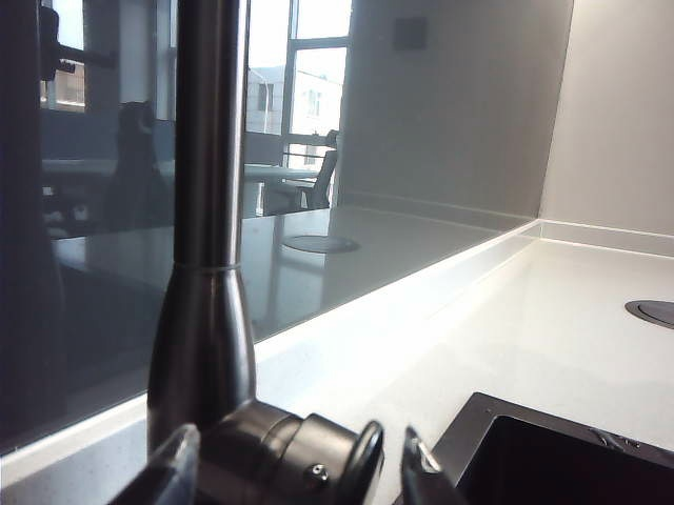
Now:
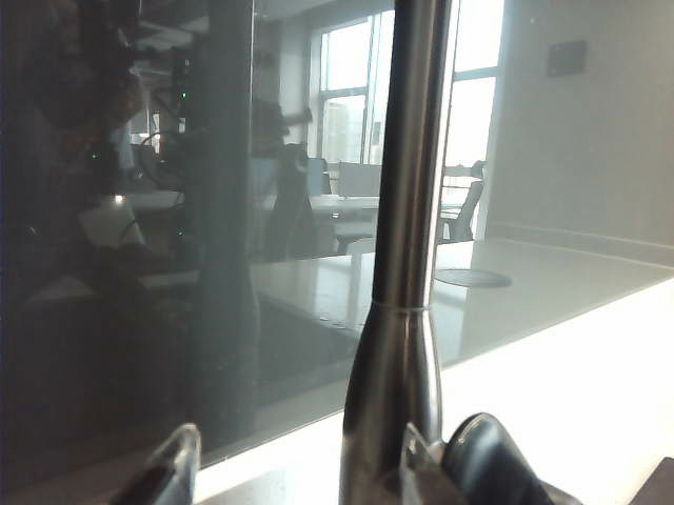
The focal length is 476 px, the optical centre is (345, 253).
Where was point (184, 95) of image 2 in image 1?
out of view
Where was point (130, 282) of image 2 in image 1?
out of view
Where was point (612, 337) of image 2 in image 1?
[439, 291]
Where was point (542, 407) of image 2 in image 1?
[377, 359]
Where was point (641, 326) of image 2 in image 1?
[464, 281]
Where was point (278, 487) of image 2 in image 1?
[87, 469]
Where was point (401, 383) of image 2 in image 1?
[208, 345]
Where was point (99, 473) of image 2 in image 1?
out of view
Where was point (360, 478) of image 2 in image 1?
hidden
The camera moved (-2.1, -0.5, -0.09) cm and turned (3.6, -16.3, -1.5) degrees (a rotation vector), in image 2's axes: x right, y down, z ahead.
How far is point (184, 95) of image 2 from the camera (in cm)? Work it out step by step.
Match in image 1: out of view, so can't triangulate
Depth by eye ≈ 19.8 cm
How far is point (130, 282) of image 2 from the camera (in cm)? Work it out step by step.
Match in image 1: out of view, so can't triangulate
Depth by eye ≈ 19.6 cm
